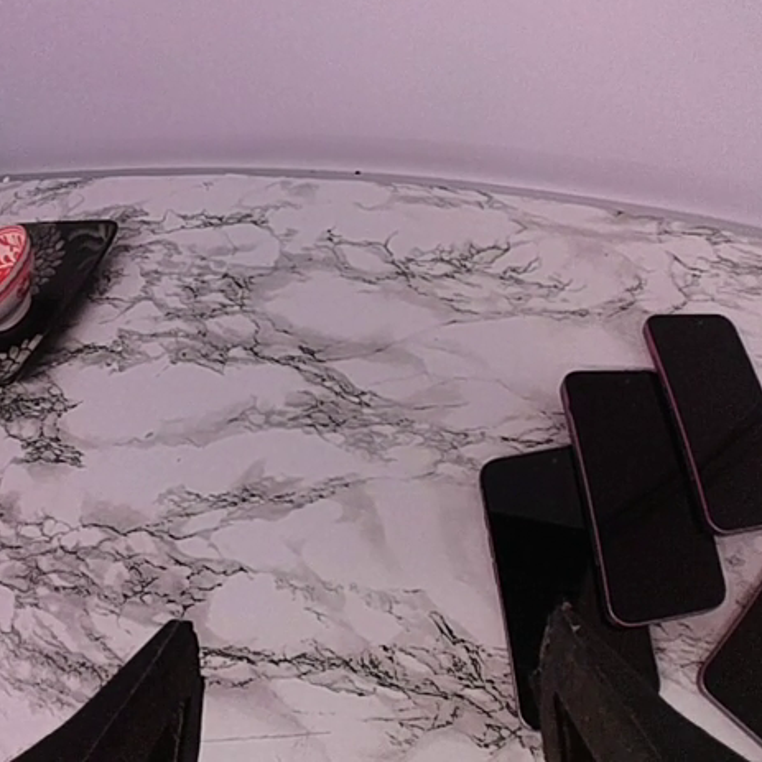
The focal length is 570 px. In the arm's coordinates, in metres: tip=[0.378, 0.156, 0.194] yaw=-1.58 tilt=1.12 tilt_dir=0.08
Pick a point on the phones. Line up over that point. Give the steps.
Phones: pixel (641, 496)
Going straight down, the gripper lands at: (434, 706)
Error right in the image ~ 0.115 m
Error up in the image ~ 0.093 m
Image right, in the arm's axes = (cos(yaw), sin(yaw)) = (cos(-1.58), sin(-1.58)) = (-0.009, -1.000)
Image up, in the arm's axes = (-sin(yaw), cos(yaw)) = (1.000, -0.009)
Move = error right * image right + error up * image up = 0.115 * (-0.009, -1.000) + 0.093 * (1.000, -0.009) = (0.092, -0.116) m
New position = tip + move = (0.378, 0.156) + (0.092, -0.116) = (0.470, 0.040) m
Distance to move = sqrt(0.092**2 + (-0.116)**2) = 0.148 m
Already lined up (within 0.02 m)? 0.148 >= 0.02, so no
